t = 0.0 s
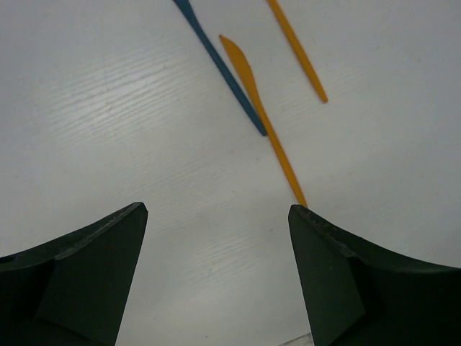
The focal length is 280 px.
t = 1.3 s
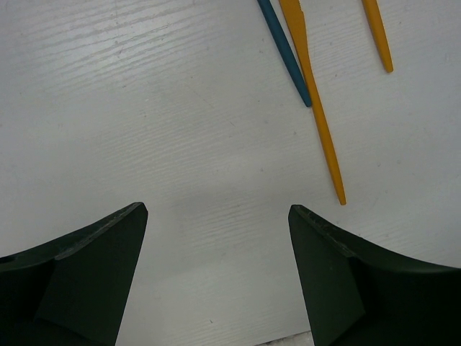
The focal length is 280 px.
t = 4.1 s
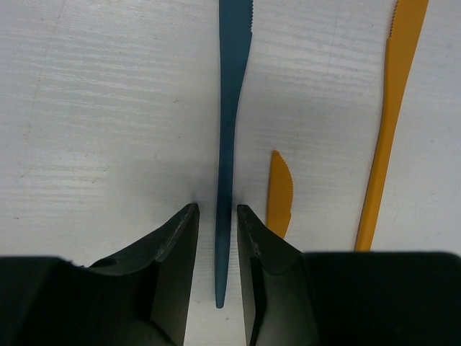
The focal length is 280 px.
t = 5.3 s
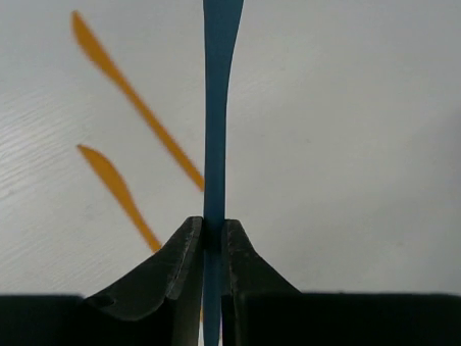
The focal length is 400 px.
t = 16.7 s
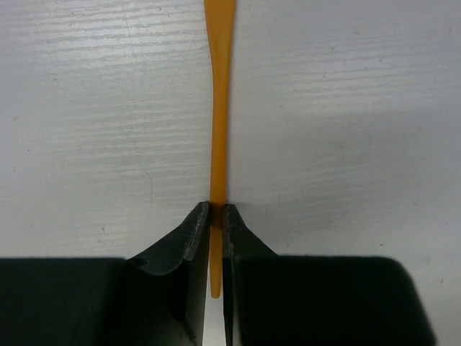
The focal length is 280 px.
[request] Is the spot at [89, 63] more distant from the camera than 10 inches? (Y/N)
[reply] N
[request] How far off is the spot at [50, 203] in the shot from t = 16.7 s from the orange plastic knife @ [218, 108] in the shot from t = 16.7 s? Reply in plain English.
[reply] I'd say 4.2 inches.
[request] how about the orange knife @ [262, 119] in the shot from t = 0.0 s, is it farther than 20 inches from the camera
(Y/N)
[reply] N
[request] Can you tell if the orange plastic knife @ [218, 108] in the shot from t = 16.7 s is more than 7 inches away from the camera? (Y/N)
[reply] N
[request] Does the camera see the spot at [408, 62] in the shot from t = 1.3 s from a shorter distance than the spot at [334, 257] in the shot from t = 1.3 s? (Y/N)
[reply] N
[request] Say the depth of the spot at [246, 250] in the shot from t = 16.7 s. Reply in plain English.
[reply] The depth is 3.3 inches.
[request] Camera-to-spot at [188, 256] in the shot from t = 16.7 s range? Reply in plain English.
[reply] I'd say 3.2 inches.
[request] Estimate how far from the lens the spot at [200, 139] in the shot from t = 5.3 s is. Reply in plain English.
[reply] Its depth is about 12.9 inches.
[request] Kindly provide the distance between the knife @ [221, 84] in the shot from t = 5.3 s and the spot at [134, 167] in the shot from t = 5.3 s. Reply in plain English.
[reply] Roughly 8.0 inches in a straight line.
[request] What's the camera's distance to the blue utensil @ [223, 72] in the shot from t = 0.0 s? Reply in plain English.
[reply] The camera is 10.3 inches from the blue utensil @ [223, 72] in the shot from t = 0.0 s.
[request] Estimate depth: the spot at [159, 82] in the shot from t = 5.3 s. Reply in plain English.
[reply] 12.8 inches or so.
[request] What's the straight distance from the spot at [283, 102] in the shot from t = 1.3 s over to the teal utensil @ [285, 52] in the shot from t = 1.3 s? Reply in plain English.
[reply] Around 1.4 inches, point to point.
